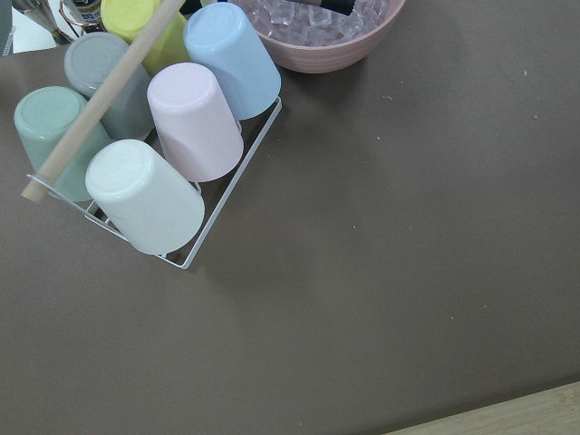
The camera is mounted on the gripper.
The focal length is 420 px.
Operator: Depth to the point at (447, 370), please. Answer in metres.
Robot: About 0.410 metres.
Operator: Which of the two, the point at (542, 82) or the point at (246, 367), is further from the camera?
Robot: The point at (542, 82).
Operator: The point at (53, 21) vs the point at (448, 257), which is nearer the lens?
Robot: The point at (448, 257).
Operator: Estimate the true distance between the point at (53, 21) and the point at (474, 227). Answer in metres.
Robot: About 0.633 metres.
